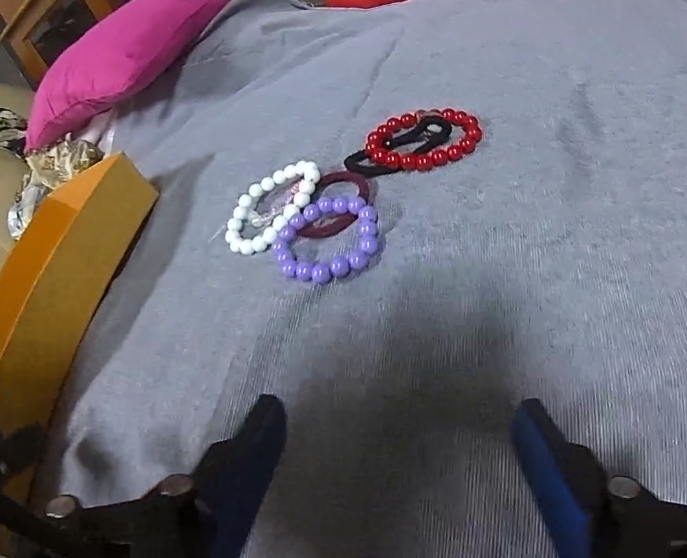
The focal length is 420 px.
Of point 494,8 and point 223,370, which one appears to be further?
point 494,8

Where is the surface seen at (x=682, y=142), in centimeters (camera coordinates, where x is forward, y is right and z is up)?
(17.3, 18.8, 8.0)

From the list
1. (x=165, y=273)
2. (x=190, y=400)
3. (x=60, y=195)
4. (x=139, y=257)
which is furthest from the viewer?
(x=60, y=195)

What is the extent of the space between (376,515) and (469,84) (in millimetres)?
283

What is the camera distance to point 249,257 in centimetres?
25.6

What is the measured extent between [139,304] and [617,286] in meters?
0.30

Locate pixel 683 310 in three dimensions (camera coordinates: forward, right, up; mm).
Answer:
(126, 132, -12)

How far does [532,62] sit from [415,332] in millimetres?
242

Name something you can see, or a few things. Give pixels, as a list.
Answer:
- white bead bracelet [267, 209]
- black hair tie [363, 165]
- purple bead bracelet [331, 238]
- red bead bracelet [426, 143]

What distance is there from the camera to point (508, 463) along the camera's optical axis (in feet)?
0.41

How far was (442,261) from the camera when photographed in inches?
7.49

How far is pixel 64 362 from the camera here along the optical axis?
0.936 ft

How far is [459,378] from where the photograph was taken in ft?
0.50

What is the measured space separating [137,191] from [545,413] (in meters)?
0.38

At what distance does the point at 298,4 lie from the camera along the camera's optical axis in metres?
0.62

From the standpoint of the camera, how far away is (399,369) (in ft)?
0.55

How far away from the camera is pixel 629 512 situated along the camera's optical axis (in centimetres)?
5.7

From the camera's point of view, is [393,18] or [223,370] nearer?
[223,370]
